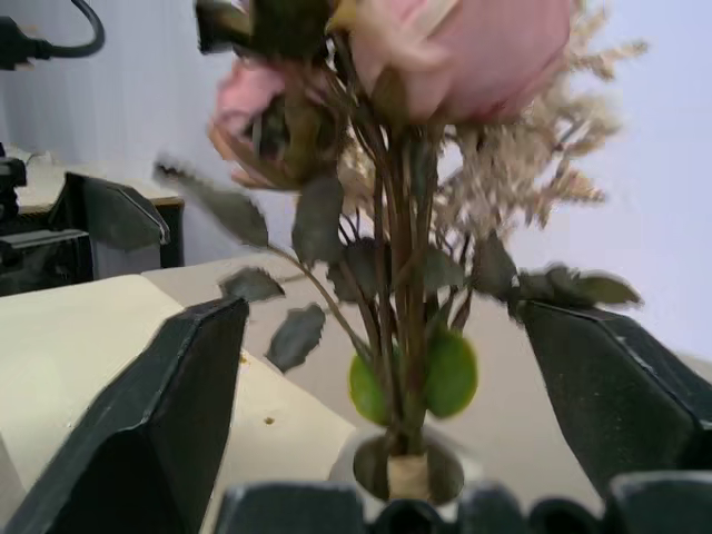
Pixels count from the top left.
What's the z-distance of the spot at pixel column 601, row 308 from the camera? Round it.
From where the picture was taken, the spot at pixel column 601, row 308 is about 0.09 meters away.
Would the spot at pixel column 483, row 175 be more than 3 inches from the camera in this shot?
Yep
